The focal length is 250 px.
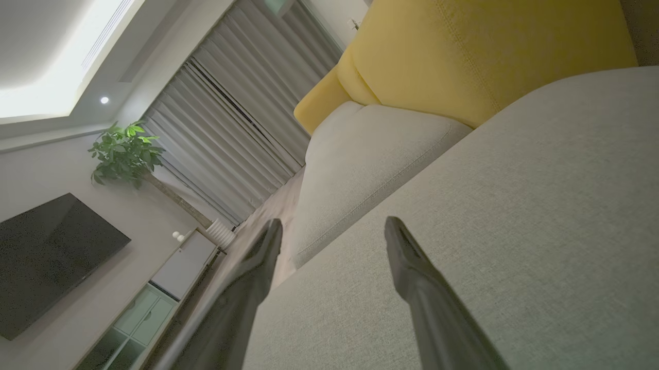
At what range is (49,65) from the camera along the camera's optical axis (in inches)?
86.21

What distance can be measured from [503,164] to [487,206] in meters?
0.074

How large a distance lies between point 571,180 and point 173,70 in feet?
13.286

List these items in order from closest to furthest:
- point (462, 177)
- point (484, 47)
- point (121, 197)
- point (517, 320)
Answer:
point (517, 320)
point (462, 177)
point (484, 47)
point (121, 197)

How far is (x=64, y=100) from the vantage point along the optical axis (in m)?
2.510

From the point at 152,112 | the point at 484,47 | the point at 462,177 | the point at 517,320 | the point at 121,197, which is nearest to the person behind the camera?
the point at 517,320

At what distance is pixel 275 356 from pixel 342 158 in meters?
0.675

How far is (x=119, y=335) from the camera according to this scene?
69.34 inches

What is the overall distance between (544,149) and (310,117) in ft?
8.488

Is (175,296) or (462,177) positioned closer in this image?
(462,177)

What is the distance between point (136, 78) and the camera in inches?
123.09

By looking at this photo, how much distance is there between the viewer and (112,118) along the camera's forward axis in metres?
3.353

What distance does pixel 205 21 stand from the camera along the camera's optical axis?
297.2cm

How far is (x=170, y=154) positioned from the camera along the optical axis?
363.3 cm

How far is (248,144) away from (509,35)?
3.543 metres

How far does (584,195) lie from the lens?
0.670 feet

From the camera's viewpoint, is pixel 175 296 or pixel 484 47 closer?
pixel 484 47

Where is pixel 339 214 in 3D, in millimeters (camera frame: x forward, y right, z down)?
(648, 23, 22)

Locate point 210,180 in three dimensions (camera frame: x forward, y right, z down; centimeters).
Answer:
(379.7, -179.2, -38.0)

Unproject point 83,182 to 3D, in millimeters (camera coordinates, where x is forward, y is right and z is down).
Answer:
(2567, -2580, -243)

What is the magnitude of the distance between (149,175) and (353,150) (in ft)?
10.395

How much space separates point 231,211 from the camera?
13.064ft

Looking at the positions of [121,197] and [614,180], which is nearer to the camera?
[614,180]
